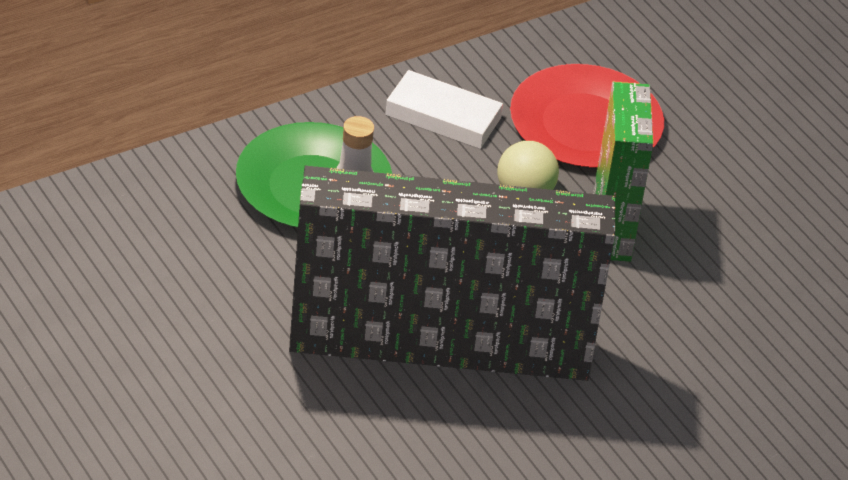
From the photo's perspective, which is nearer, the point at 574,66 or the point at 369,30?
the point at 574,66

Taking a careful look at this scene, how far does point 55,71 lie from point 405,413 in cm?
187.5

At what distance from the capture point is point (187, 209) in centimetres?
300.0

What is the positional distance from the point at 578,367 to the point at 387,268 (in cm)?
23.4

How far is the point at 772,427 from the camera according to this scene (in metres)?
2.842

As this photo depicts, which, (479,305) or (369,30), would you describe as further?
(369,30)

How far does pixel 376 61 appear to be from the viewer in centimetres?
462.5

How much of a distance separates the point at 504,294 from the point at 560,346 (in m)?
0.092

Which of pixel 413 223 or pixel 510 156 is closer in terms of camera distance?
pixel 413 223

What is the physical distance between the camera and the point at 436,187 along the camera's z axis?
9.026 ft

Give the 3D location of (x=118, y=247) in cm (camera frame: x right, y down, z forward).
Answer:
(-32.2, 0.8, 295.0)

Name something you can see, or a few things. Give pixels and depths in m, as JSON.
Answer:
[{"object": "ball", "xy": [528, 166], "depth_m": 3.006}]

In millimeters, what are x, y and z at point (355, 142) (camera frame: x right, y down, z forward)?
(-68, -96, 2766)

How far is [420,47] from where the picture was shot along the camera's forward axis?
4661mm

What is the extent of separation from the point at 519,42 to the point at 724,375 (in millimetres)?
552

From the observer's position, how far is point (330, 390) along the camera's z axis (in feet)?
9.277

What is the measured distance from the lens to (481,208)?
273.5cm

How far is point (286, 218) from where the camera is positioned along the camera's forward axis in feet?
9.778
